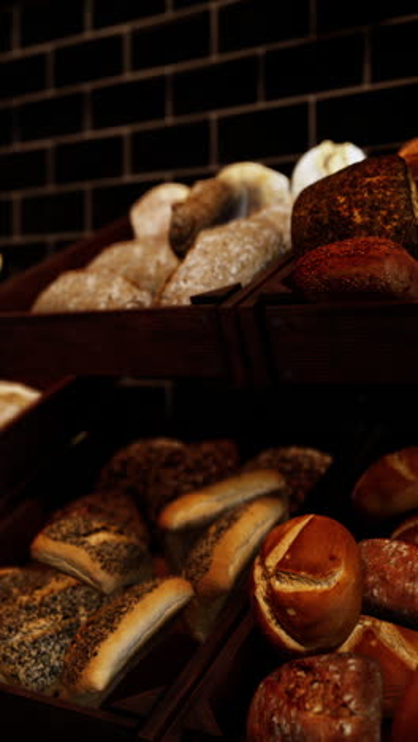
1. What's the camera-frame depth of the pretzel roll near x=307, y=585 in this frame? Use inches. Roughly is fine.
Around 26 in.
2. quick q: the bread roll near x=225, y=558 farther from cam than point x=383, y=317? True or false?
True.
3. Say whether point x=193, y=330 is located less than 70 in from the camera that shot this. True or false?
True.
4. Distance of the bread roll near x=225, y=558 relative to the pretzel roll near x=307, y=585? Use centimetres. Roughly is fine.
Around 14 cm.
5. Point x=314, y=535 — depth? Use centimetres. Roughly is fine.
Around 69 cm.
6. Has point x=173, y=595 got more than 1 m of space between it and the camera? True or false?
False.
